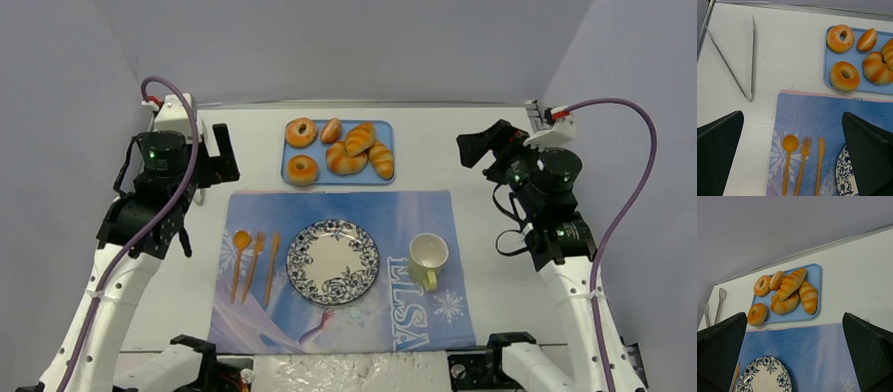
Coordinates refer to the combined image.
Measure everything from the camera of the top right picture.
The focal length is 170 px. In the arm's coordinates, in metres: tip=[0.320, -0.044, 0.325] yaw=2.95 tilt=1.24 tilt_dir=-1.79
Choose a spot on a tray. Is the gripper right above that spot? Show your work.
Tray: pixel (868, 90)
Going straight down, the gripper lands at: (787, 143)
Error right in the image ~ 0.235 m
Error up in the image ~ 0.153 m
Image right, in the arm's axes = (cos(yaw), sin(yaw)) = (cos(2.95), sin(2.95)) = (-0.982, 0.190)
Image up, in the arm's axes = (-sin(yaw), cos(yaw)) = (-0.190, -0.982)
Move = error right * image right + error up * image up = 0.235 * (-0.982, 0.190) + 0.153 * (-0.190, -0.982) = (-0.260, -0.106) m
Goal = tip + move = (0.320, -0.044) + (-0.260, -0.106) = (0.060, -0.150) m
Length of the move = sqrt((-0.260)**2 + (-0.106)**2) = 0.281 m
Lined up (within 0.02 m)? 0.281 >= 0.02, so no
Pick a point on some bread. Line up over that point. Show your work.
Bread: pixel (844, 76)
Going straight down, the gripper lands at: (787, 143)
Error right in the image ~ 0.157 m
Error up in the image ~ 0.184 m
Image right, in the arm's axes = (cos(yaw), sin(yaw)) = (cos(2.95), sin(2.95)) = (-0.982, 0.190)
Image up, in the arm's axes = (-sin(yaw), cos(yaw)) = (-0.190, -0.982)
Move = error right * image right + error up * image up = 0.157 * (-0.982, 0.190) + 0.184 * (-0.190, -0.982) = (-0.189, -0.151) m
Goal = tip + move = (0.320, -0.044) + (-0.189, -0.151) = (0.131, -0.195) m
Length of the move = sqrt((-0.189)**2 + (-0.151)**2) = 0.242 m
Already lined up (within 0.02 m)? 0.242 >= 0.02, so no
